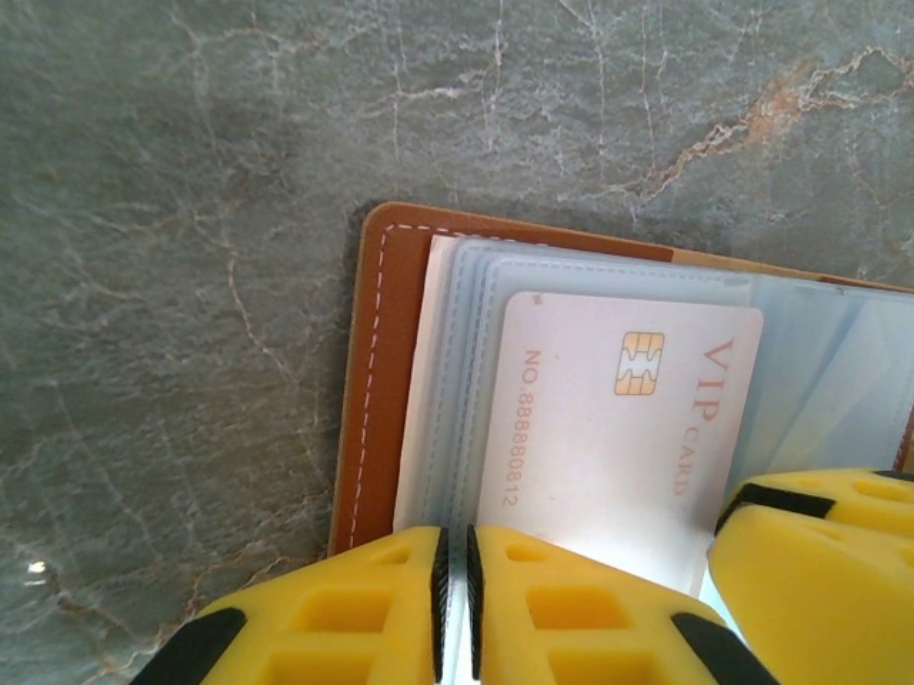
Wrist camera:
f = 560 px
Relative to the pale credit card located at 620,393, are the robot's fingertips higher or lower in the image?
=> Lower.
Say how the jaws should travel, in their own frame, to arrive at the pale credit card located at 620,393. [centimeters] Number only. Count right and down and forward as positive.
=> [+3, -2, +2]
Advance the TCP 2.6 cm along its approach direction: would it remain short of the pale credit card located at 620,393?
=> No.
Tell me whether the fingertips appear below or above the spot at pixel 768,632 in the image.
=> Above.
